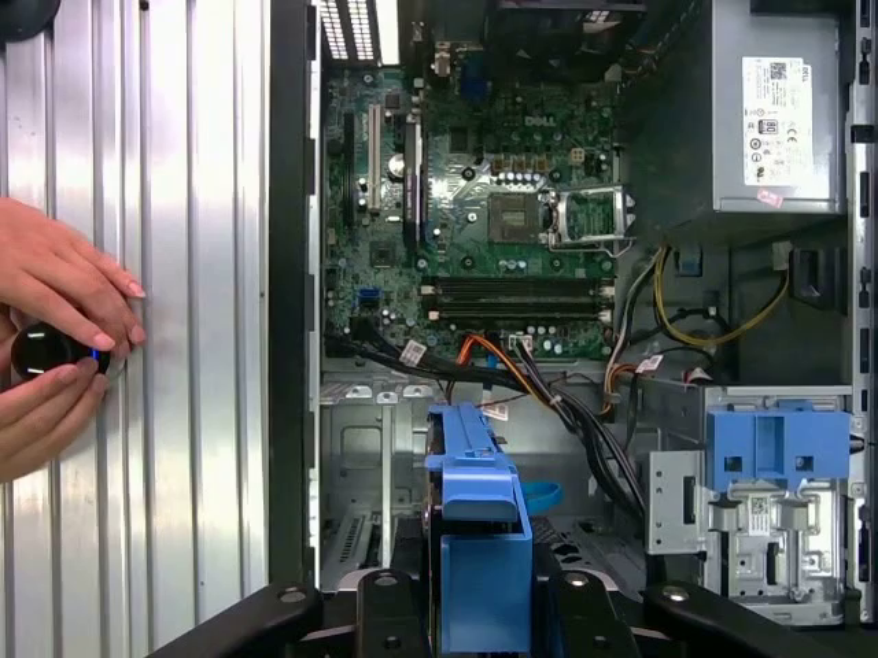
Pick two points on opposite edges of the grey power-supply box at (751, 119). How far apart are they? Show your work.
Actual span ≈ 14.3 cm
Edge pixels: (633, 126), (841, 115)
Apparent span = √((841 - 633)² + (126 - 115)²) = 208 px
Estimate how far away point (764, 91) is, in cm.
32.5
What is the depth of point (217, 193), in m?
0.470
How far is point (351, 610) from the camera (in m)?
0.110
